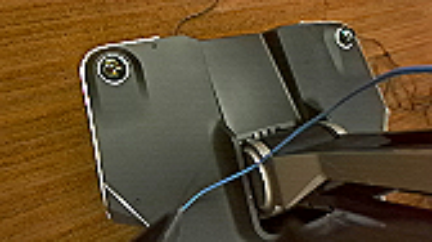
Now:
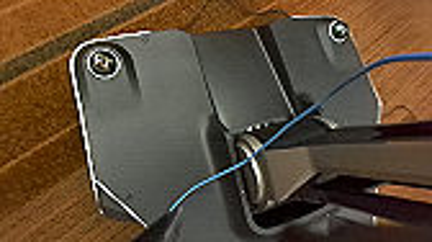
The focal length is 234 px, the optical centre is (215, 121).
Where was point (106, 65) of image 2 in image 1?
moved
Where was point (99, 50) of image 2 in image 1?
moved
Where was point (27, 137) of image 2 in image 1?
[47, 80]
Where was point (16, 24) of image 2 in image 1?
out of view
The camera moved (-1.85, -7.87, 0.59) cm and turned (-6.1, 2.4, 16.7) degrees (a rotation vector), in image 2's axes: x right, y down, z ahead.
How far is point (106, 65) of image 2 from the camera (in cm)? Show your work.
In image 1: it moved, so can't triangulate
Estimated depth ≈ 40.5 cm
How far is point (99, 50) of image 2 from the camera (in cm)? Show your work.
In image 1: it moved, so can't triangulate
Estimated depth ≈ 40.4 cm
